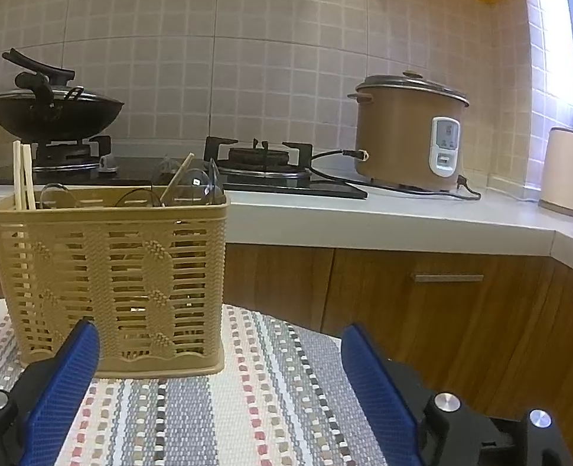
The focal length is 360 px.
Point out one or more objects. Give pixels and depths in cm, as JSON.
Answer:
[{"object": "wok", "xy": [56, 113], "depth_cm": 53.1}, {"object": "yellow slatted basket", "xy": [109, 277], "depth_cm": 23.1}, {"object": "kitchen counter", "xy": [401, 214], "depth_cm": 47.3}]

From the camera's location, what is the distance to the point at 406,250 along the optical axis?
487 millimetres

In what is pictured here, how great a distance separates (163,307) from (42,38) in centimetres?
102.7

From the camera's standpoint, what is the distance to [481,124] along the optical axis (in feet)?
3.621

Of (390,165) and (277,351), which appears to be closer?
(277,351)

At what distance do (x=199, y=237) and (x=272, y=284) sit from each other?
0.826 ft

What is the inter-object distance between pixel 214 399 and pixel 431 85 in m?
0.704

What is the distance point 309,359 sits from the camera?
31.4 cm

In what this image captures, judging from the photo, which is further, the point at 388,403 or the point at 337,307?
the point at 337,307

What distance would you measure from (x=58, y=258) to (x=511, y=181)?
1.235 m

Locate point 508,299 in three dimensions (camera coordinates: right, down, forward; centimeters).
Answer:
(42.1, 11.9, 58.1)

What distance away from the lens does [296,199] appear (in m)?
0.493

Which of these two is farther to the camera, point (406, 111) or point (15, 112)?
point (406, 111)

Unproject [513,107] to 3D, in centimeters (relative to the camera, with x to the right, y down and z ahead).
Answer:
(77.7, -40.7, 99.6)

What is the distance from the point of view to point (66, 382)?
0.243 feet

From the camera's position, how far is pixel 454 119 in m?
0.693

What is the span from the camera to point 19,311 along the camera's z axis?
0.731 ft

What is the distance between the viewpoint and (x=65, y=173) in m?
0.540
